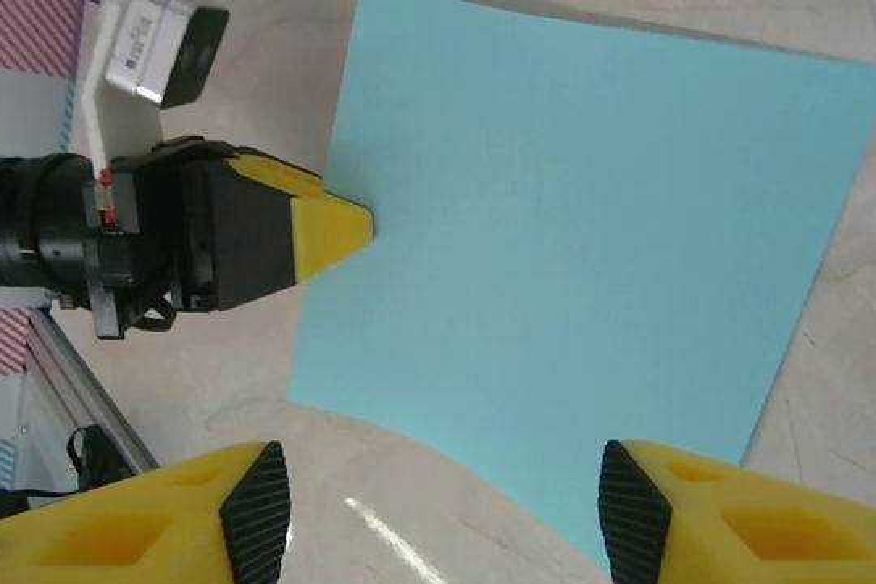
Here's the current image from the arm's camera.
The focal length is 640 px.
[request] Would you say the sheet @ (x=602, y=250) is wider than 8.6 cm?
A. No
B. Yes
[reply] B.
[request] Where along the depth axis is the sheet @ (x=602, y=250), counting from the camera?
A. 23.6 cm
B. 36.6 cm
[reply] A.
